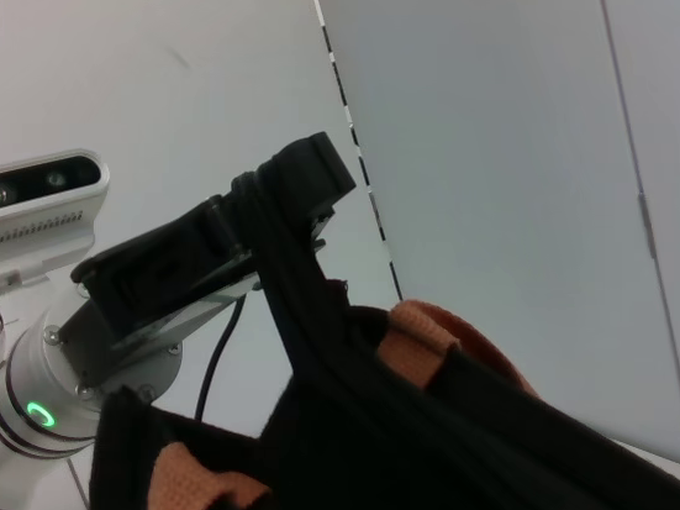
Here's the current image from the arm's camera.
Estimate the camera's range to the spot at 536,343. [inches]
I'd estimate 30.0 inches.
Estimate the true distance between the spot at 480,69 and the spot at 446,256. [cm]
About 22.9 centimeters.
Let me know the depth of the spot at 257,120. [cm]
87.4 centimeters from the camera.
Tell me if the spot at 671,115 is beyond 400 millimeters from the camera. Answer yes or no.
Yes
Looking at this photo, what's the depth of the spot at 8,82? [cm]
75.8 centimeters from the camera.
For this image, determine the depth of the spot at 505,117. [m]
Maybe 0.686 meters.
